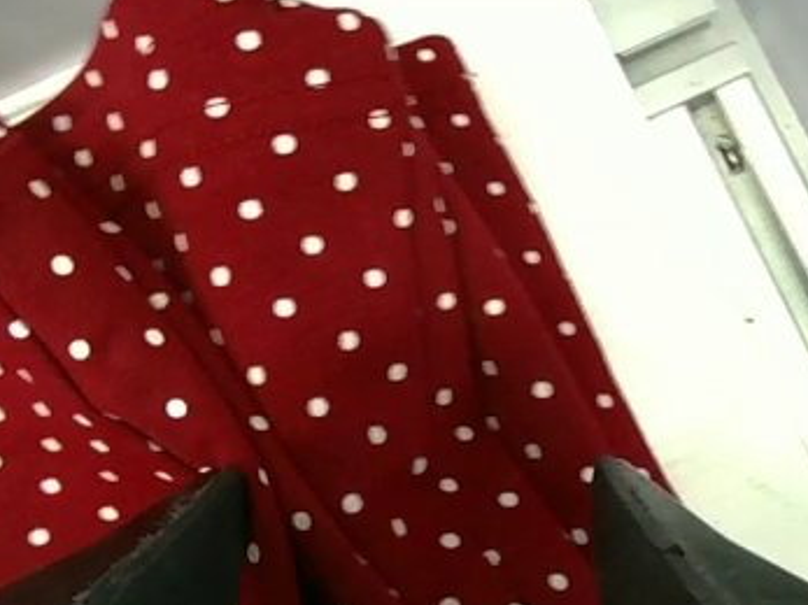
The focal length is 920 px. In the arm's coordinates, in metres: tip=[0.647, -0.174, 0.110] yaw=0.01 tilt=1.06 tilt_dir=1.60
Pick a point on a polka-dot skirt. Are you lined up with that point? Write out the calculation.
Polka-dot skirt: at (50, 338)
Where the gripper would land if it went straight down: (423, 491)
Offset right in the image ≈ -0.064 m
Offset up in the image ≈ 0.027 m
Image right, in the arm's axes = (cos(yaw), sin(yaw)) = (cos(0.01), sin(0.01)) = (1.000, 0.010)
Image up, in the arm's axes = (-sin(yaw), cos(yaw)) = (-0.010, 1.000)
Move = offset right × image right + offset up × image up = -0.064 × (1.000, 0.010) + 0.027 × (-0.010, 1.000) = (-0.064, 0.026) m
Goal = tip + move = (0.647, -0.174) + (-0.064, 0.026) = (0.583, -0.148) m
Length of the move = √((-0.064)² + 0.026²) = 0.069 m
Lined up (within 0.02 m)? 0.069 ≥ 0.02, so no
